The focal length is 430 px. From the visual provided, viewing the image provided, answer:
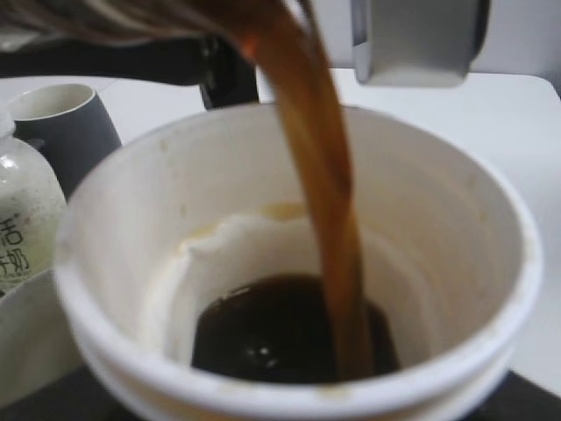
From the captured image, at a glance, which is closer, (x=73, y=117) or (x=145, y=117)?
(x=73, y=117)

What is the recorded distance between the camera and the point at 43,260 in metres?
0.252

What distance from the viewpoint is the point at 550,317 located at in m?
0.267

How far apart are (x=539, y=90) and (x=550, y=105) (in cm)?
3.8

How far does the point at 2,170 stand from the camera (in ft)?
0.751

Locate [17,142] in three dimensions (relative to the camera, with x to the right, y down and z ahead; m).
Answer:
(-0.146, -0.030, 0.242)

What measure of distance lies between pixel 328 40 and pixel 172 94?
0.767ft

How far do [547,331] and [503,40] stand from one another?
1.361ft

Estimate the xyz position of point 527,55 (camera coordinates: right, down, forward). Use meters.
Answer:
(0.310, -0.176, 0.546)

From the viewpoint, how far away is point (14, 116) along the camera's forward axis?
379mm

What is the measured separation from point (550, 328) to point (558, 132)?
0.850ft

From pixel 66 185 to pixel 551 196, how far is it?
407 millimetres

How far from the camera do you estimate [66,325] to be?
214 millimetres

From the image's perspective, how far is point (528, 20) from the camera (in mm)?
525

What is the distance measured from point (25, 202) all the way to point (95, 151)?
0.506 feet

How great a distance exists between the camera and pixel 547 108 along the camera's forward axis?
18.98 inches

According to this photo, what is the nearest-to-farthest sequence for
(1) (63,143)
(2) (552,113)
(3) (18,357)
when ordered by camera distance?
(3) (18,357), (1) (63,143), (2) (552,113)

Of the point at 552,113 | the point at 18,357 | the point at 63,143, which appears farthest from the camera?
the point at 552,113

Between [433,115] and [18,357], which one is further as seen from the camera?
[433,115]

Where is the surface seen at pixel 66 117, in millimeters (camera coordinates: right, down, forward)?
(-175, -64, 356)

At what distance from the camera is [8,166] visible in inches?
9.11

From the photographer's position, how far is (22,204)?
0.234 m

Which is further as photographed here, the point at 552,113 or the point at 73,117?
the point at 552,113
